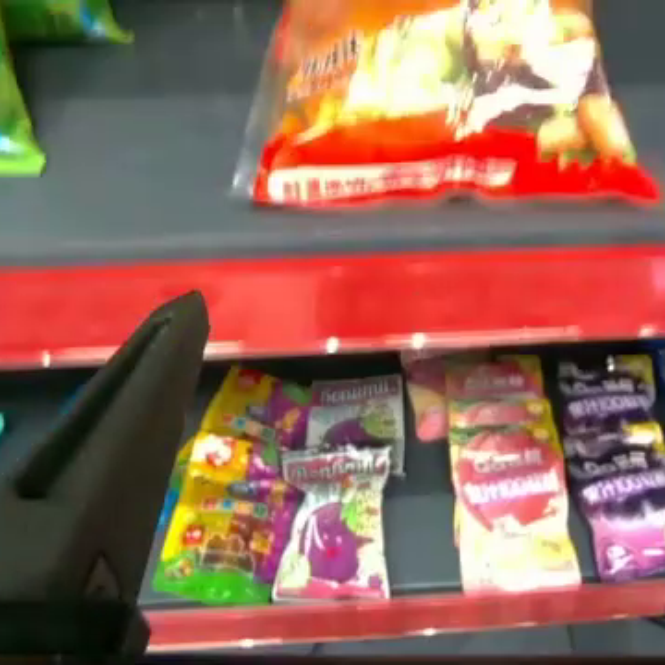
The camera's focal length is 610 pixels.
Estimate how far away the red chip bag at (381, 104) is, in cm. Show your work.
True span ~ 15.7 cm
Edge pixels: (255, 104), (616, 104)
Span in pixels = 616 - 255 = 361 px
Depth = focal length * true span / span in pixels = 610 * 15.7 / 361 = 26.5 cm
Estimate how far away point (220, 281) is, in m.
0.242
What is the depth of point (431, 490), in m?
0.616
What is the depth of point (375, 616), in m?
0.557
